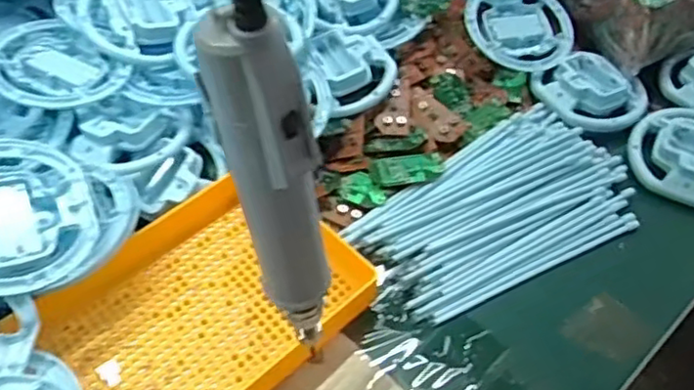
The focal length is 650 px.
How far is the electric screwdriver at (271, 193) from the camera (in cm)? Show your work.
Edges: (218, 8), (314, 341)
Actual size across the line of sight ≈ 15.0 cm
Apparent size = √((314 − 218)² + (341 − 8)²) = 347 px
Distance = focal length × actual size / apparent size = 650 × 15.0 / 347 = 28.1 cm
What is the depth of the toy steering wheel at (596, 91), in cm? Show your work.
Edges: (550, 68), (634, 124)
Actual size across the line of sight ≈ 9.1 cm
Apparent size = √((634 − 550)² + (124 − 68)²) = 101 px
Distance = focal length × actual size / apparent size = 650 × 9.1 / 101 = 58.6 cm
